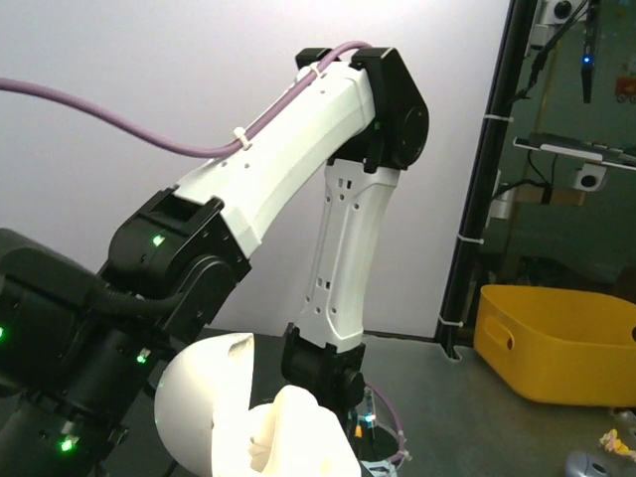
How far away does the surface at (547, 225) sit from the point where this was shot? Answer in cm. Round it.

approx. 251 centimetres

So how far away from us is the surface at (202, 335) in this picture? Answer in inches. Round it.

approx. 29 inches

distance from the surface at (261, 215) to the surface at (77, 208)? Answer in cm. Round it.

approx. 59 centimetres

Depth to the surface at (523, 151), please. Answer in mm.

approx. 743 millimetres

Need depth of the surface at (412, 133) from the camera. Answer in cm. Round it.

approx. 41 centimetres

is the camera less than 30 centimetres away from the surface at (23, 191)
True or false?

false

